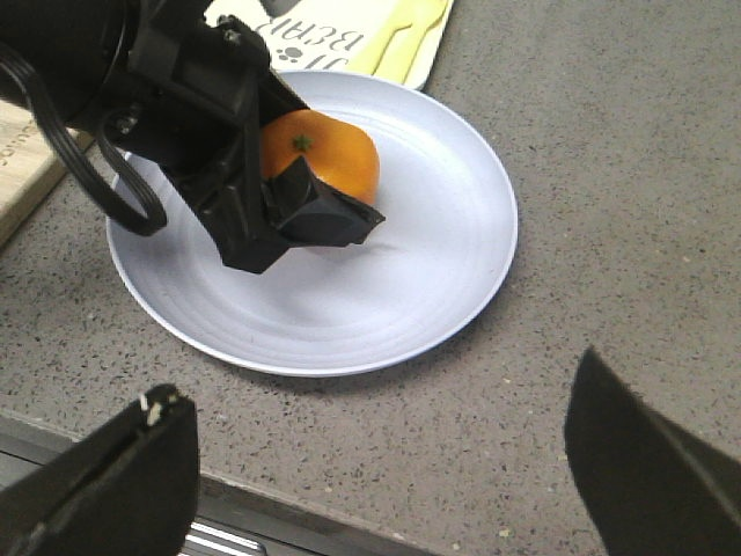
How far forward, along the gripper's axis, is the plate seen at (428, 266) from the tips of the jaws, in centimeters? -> 20.8 cm
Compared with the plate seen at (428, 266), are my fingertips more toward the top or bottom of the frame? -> bottom
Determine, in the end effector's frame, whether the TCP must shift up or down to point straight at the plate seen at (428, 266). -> down
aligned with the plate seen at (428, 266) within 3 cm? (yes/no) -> no
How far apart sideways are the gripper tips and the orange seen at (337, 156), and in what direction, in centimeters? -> left 2.0 cm
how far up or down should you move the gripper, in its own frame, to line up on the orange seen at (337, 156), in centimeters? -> up 2.0 cm
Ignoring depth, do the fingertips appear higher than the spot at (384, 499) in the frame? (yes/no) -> yes
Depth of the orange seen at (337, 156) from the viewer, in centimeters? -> 29.4 cm
